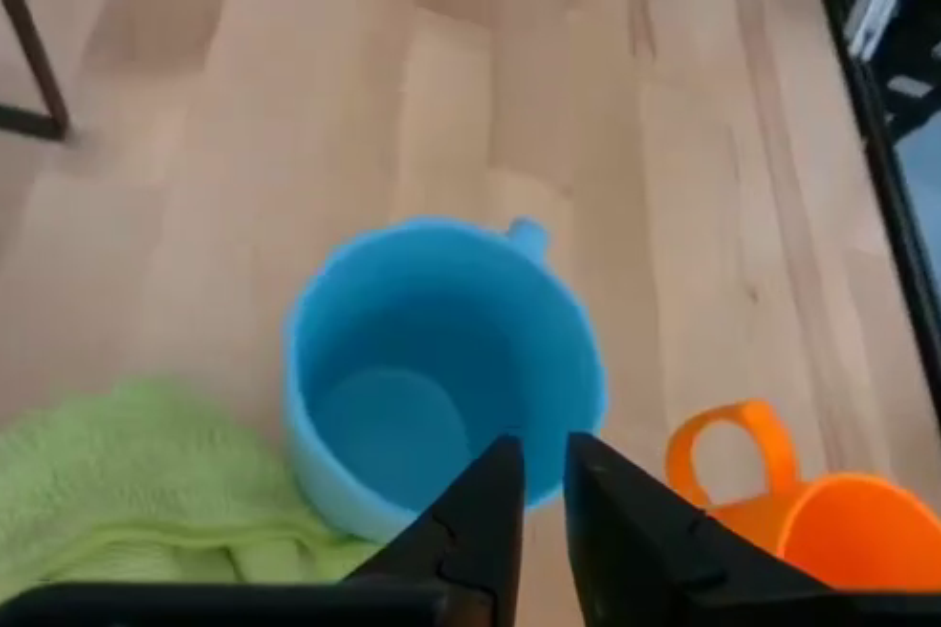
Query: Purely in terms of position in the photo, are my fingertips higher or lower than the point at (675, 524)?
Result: Higher.
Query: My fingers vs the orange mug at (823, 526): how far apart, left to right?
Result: Right: 113mm.
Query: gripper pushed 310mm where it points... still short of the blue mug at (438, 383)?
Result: No.
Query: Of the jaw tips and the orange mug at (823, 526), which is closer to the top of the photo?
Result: The jaw tips.
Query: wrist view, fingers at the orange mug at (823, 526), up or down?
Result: Down.
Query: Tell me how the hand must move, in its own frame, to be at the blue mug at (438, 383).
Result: Left: 29mm, down: 43mm, forward: 135mm.
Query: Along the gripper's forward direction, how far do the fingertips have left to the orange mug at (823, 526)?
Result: 92mm.
